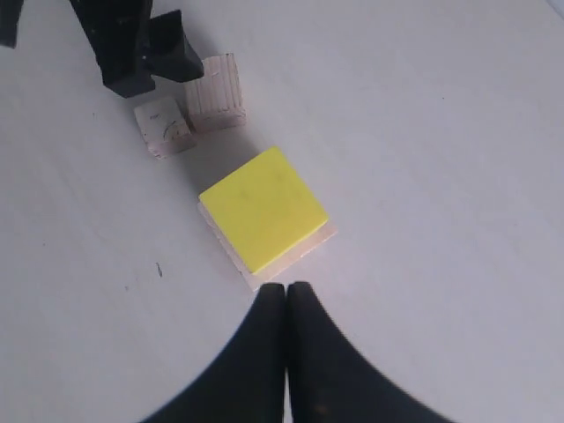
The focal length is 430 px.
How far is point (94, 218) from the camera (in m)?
0.41
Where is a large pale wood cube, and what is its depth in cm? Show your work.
Location: (214, 99)
Edge pixels: (206, 58), (220, 129)
Size in the image = sqrt((220 - 206)^2 + (129 - 58)^2) = 72 px
Physical size ≈ 6.7 cm
Depth = focal length * physical size / size in the image = 430 * 6.7 / 72 = 40.0 cm
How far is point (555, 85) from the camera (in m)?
0.45
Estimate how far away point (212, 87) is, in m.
0.38
